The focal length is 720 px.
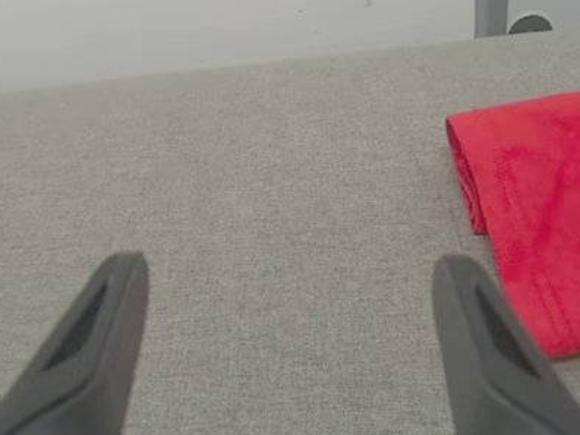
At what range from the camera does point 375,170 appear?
37.7 centimetres

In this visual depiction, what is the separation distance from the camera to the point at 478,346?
92 mm

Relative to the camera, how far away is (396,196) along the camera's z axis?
1.173 feet

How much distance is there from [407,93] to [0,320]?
0.264m

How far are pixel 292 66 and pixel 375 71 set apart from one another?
0.202 feet

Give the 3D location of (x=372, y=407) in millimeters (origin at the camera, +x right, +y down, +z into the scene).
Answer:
(30, 70, 275)

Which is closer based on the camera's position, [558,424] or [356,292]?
[558,424]

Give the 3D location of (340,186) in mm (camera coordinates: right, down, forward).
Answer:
(26, -16, 370)

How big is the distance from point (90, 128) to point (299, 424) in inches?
10.06

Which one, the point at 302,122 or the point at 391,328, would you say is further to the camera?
the point at 302,122

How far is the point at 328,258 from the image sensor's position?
1.086 ft

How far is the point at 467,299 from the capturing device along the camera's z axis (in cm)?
10.0

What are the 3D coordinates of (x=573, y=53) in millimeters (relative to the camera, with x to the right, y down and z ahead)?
(187, -109, 470)

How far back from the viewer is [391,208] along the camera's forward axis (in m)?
0.351

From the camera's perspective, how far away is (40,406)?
0.260 ft

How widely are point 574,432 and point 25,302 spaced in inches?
11.62

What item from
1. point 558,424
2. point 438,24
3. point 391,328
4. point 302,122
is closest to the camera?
point 558,424

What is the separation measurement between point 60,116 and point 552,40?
1.109 feet

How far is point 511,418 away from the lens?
8.4 cm

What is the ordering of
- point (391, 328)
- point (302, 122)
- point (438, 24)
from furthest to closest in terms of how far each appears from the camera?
point (438, 24) > point (302, 122) > point (391, 328)

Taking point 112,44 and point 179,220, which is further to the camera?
point 112,44

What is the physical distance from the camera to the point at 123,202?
37.8cm

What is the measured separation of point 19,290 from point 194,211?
0.295 feet
